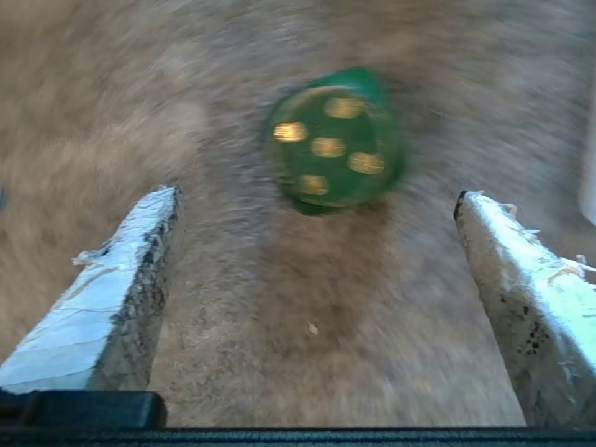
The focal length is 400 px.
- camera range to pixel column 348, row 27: 19.5 centimeters
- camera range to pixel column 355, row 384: 23.1 centimeters
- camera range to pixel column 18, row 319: 27.4 centimeters
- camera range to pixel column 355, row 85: 15.0 centimeters
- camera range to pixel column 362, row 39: 19.5 centimeters
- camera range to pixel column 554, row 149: 18.8 centimeters
